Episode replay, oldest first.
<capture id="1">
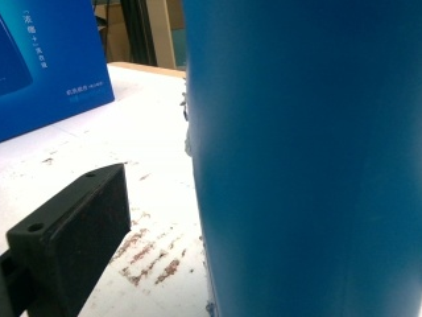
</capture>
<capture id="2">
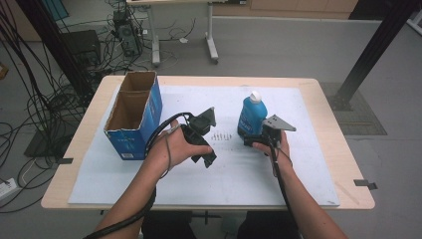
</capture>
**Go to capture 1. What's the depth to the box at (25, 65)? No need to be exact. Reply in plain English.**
The box at (25, 65) is at a depth of 31 centimetres.

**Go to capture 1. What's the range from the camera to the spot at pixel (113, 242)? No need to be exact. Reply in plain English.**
The camera sees the spot at pixel (113, 242) at a depth of 9 centimetres.

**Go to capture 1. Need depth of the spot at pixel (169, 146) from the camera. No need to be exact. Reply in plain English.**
The photo places the spot at pixel (169, 146) at a depth of 27 centimetres.

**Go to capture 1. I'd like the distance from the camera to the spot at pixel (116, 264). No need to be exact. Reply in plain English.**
The distance between the camera and the spot at pixel (116, 264) comes out to 16 centimetres.

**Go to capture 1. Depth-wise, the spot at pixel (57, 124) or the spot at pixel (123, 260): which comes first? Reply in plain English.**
Of the two, the spot at pixel (57, 124) and the spot at pixel (123, 260), the one nearest the camera is the spot at pixel (123, 260).

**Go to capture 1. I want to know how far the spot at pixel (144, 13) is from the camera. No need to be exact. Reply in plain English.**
The spot at pixel (144, 13) is at a depth of 186 centimetres.

